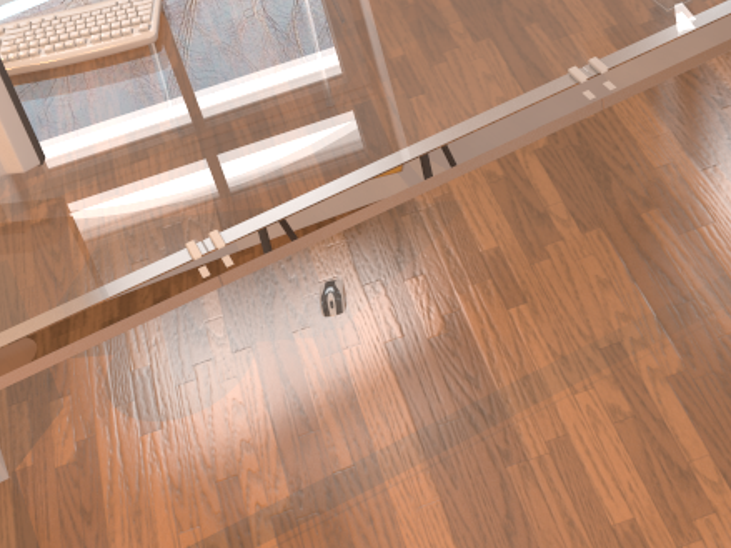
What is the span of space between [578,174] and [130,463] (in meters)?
1.18

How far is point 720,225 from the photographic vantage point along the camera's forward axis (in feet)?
10.3

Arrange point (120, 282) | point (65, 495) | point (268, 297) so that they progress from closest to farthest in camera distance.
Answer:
point (120, 282)
point (65, 495)
point (268, 297)

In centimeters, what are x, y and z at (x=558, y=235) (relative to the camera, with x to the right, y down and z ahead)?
(42, -8, 323)

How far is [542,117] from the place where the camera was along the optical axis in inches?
93.4

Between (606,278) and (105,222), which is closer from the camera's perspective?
(105,222)

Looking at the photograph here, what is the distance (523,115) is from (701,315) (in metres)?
0.81

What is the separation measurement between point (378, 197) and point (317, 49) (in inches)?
16.2

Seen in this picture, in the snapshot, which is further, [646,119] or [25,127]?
[646,119]

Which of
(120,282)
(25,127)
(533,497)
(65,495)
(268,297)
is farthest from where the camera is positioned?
(268,297)

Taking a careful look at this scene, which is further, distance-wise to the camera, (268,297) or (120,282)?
(268,297)

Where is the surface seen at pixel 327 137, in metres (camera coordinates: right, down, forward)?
(-0.06, -0.22, 2.41)

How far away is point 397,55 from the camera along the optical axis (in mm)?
2539

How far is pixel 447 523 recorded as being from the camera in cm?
274

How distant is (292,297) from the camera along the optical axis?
3.28 meters

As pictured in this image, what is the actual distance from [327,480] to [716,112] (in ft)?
4.27

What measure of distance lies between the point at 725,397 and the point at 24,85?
1.44 meters

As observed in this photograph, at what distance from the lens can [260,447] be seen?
9.78 ft

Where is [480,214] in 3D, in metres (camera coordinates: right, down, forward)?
(0.26, -0.14, 3.35)

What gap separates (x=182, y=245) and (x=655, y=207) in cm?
132

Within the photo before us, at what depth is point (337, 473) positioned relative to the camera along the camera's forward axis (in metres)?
2.88

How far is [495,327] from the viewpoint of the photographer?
3072mm

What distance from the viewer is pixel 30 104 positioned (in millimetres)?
2690
